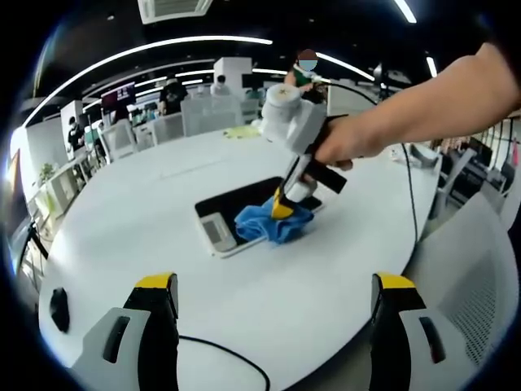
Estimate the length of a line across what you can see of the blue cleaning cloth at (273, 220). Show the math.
Actual size: about 11.3 cm
Opposite edges: (237, 216), (305, 224)
Apparent size = sqrt((305 - 237)^2 + (224 - 216)^2) = 68 px
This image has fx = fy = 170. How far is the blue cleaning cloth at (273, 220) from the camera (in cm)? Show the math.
Depth = focal length * actual size / apparent size = 170 * 11.3 / 68 = 28.3 cm
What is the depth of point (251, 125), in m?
1.038
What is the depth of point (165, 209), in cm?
34.5
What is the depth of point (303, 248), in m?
0.259
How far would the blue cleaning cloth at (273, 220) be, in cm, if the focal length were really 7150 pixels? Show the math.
Depth = focal length * actual size / apparent size = 7150 * 11.3 / 68 = 1188.2 cm
